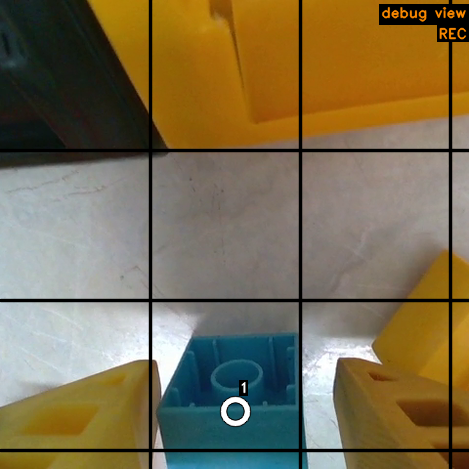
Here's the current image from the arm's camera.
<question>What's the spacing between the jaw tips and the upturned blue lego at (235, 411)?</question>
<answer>1.4 cm.</answer>
